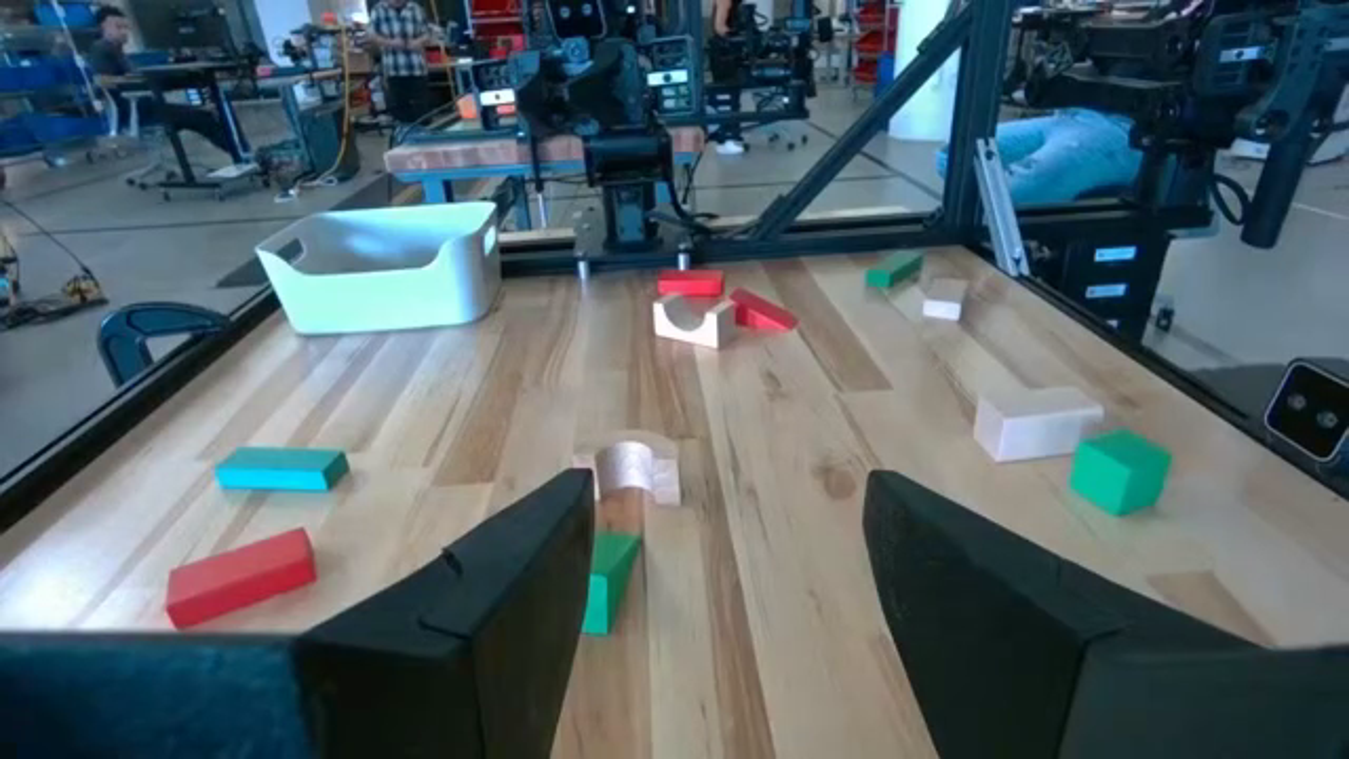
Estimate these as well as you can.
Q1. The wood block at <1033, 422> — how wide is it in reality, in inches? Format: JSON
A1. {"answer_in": 1.5}

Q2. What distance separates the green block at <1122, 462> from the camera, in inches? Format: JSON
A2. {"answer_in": 13.5}

